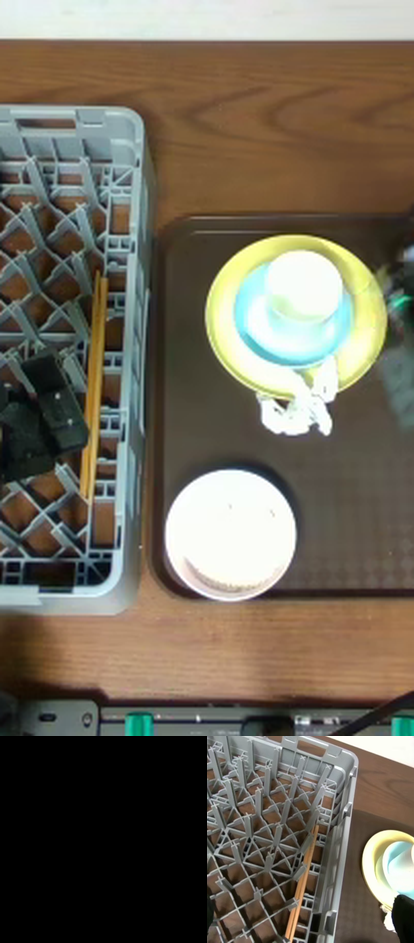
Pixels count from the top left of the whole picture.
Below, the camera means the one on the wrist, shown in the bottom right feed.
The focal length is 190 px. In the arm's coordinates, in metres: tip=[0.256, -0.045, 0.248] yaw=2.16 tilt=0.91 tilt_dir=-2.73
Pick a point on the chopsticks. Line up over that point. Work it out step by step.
Chopsticks: at (302, 886)
Going straight down, the gripper lands at: (267, 919)
Offset right in the image ≈ 0.056 m
Offset up in the image ≈ 0.055 m
Image right, in the arm's axes = (cos(yaw), sin(yaw)) = (cos(2.16), sin(2.16)) = (-0.556, 0.831)
Image up, in the arm's axes = (-sin(yaw), cos(yaw)) = (-0.831, -0.556)
Move = offset right × image right + offset up × image up = 0.056 × (-0.556, 0.831) + 0.055 × (-0.831, -0.556) = (-0.077, 0.016) m
Target = tip + move = (0.256, -0.045) + (-0.077, 0.016) = (0.179, -0.029) m
Distance to move = √((-0.077)² + 0.016²) = 0.079 m
Lined up before moving (within 0.02 m)? 0.079 ≥ 0.02, so no
